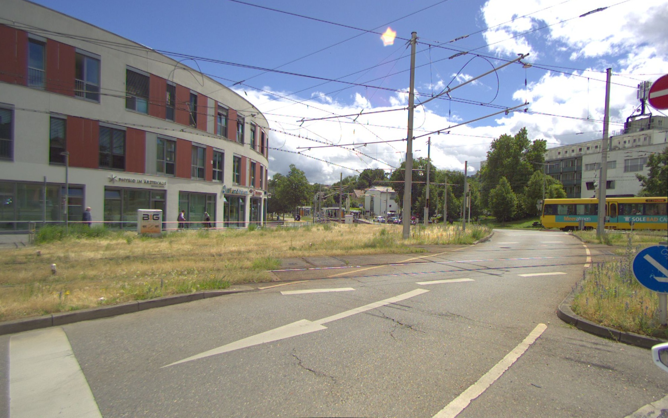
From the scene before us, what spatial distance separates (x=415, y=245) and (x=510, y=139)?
74.7 metres

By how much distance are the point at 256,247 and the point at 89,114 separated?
15.9 metres

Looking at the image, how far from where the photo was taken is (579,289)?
591 centimetres

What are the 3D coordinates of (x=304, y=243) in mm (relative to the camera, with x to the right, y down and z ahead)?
(-1294, 1242, 13984)

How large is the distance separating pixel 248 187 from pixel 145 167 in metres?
12.8

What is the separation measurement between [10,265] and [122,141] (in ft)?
53.8

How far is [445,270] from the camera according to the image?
880cm

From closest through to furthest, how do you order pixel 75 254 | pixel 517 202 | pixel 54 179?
1. pixel 75 254
2. pixel 54 179
3. pixel 517 202

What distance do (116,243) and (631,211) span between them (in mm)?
43521

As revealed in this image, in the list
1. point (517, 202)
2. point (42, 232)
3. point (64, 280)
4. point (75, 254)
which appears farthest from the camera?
point (517, 202)

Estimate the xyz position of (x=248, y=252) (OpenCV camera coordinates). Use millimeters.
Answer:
(-3021, 1333, 11793)

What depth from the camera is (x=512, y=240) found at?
695 inches

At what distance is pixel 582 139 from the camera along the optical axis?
7798 centimetres

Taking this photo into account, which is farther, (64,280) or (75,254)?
(75,254)

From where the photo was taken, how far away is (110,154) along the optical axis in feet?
73.5

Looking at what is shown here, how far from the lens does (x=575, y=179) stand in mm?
79357

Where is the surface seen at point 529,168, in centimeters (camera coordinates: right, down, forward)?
(4088, -886, 7275)

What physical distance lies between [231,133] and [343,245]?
2299cm

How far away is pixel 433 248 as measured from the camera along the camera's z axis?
45.6ft

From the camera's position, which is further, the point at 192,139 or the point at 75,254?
the point at 192,139

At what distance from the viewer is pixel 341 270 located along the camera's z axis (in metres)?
8.92

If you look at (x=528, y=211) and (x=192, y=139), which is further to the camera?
(x=528, y=211)

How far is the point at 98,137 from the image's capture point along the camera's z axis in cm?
2195
